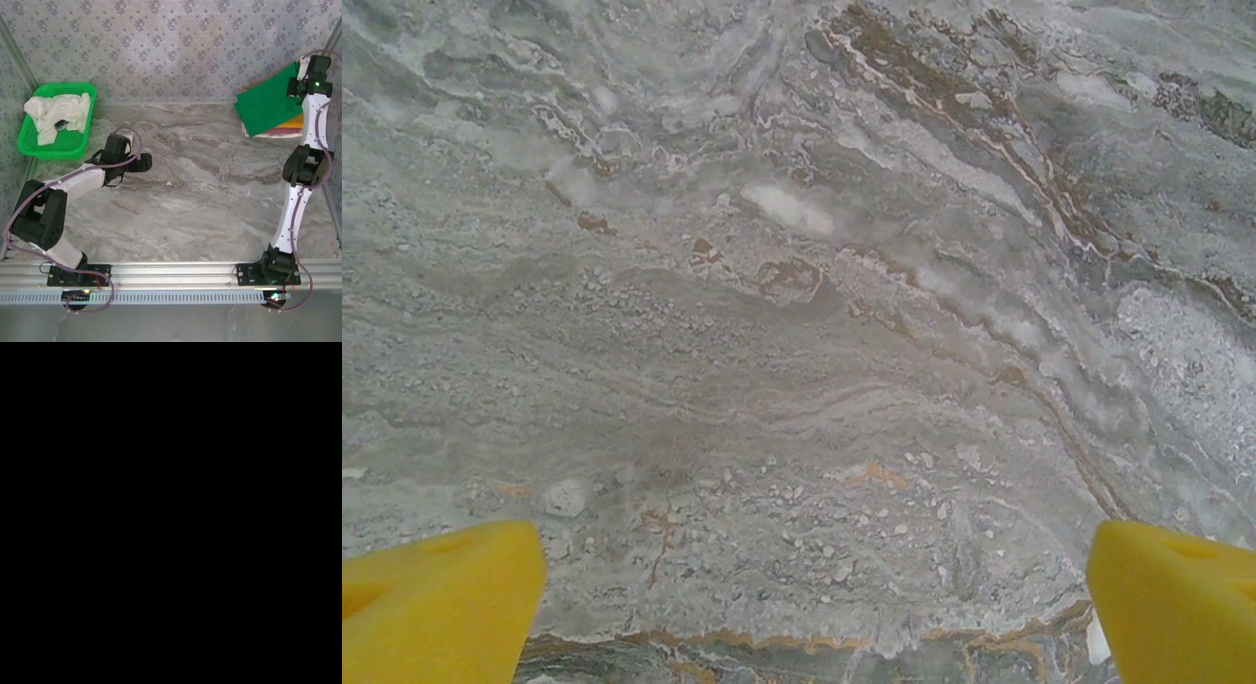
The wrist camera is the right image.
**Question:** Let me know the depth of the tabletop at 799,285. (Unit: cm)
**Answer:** I'd say 18.6 centimeters.

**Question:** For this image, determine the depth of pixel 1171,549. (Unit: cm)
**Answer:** I'd estimate 7.7 centimeters.

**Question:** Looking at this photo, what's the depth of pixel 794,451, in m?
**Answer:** Looks like 0.172 meters.

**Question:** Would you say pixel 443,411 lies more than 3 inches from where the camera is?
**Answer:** Yes

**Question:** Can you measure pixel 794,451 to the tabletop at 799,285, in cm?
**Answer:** Approximately 5.4 centimeters.

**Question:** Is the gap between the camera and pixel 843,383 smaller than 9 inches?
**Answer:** Yes

